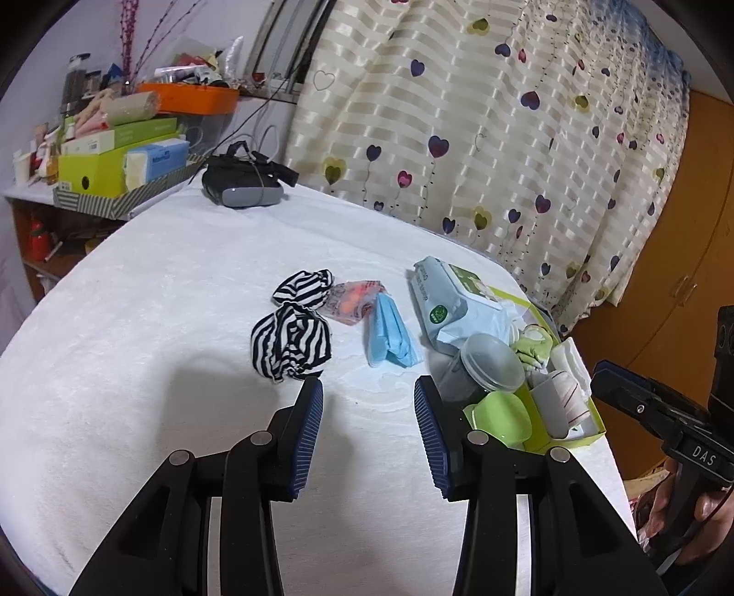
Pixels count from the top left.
Find out if the spot at (241,228) is farther than 20 cm from the camera
(Y/N)
Y
Which of the spot at (374,99) and the spot at (419,350) is at the front, depth-wise?
The spot at (419,350) is the nearer one.
Report the depth value at the spot at (357,492).
Depth: 16.5 cm.
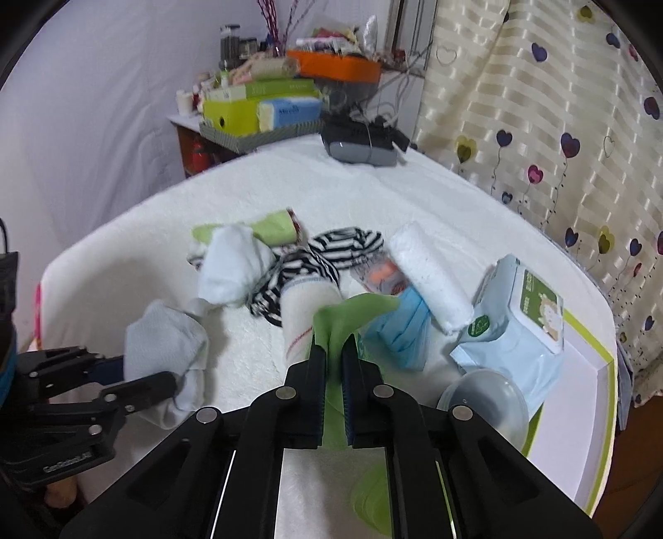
Find out if the spot at (259,428) is farther than 9 cm from the camera
(Y/N)
N
Which of the spot at (382,382) and the spot at (476,473) is at the front, depth-wise?
The spot at (476,473) is the nearer one.
Report the depth value at the spot at (363,212).
Depth: 32.4 cm.
